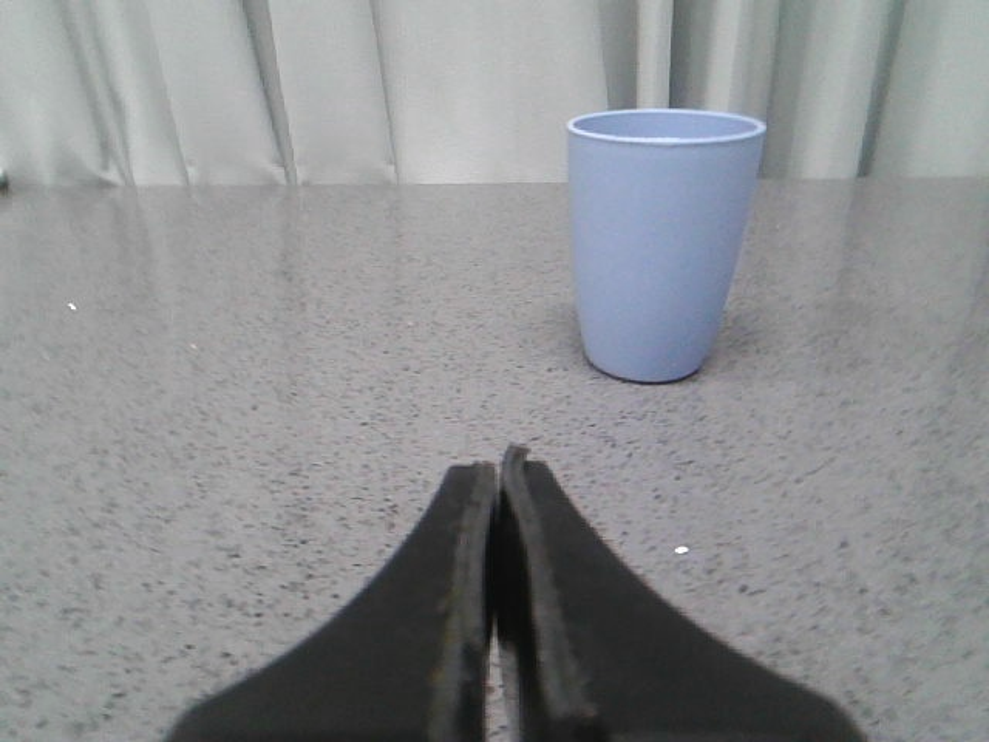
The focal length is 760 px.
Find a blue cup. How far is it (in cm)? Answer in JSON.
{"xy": [660, 176], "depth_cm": 27.4}
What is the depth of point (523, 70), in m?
0.618
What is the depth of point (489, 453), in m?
0.278
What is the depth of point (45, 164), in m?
0.656
